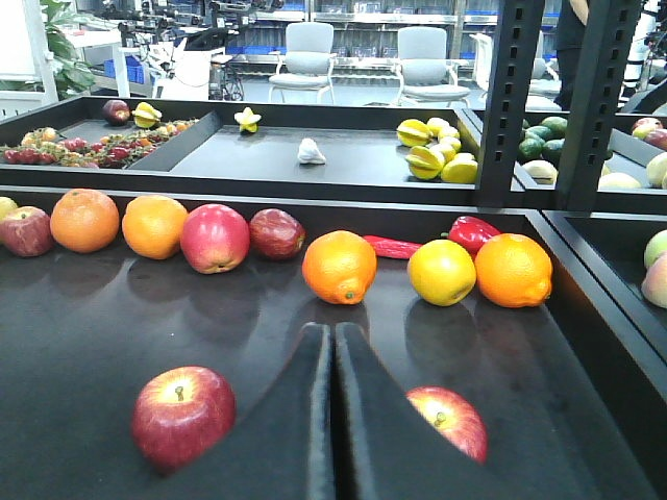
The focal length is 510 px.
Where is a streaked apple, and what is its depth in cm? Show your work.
Position in the image: (26, 236)
Opposite edges: (20, 207), (30, 256)
Span in the image = √((30 − 20)² + (256 − 207)²) = 50 px
True span ≈ 7.5 cm
Depth = focal length × true span / span in the image = 510 × 7.5 / 50 = 76.5 cm
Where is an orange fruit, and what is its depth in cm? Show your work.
Position in the image: (339, 268)
Opposite edges: (306, 250), (371, 283)
Span in the image = √((371 − 306)² + (283 − 250)²) = 73 px
True span ≈ 9.1 cm
Depth = focal length × true span / span in the image = 510 × 9.1 / 73 = 63.6 cm
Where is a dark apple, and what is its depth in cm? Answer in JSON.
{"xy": [183, 414], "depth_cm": 38.2}
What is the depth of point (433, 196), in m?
0.898
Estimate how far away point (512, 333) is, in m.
0.607
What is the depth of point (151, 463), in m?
0.397
